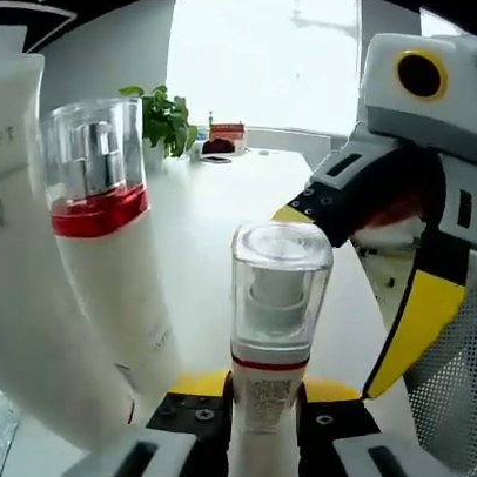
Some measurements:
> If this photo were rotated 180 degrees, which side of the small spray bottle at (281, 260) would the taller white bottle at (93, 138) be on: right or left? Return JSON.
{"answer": "right"}
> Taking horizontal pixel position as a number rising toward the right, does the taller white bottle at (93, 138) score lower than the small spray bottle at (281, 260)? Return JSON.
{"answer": "yes"}
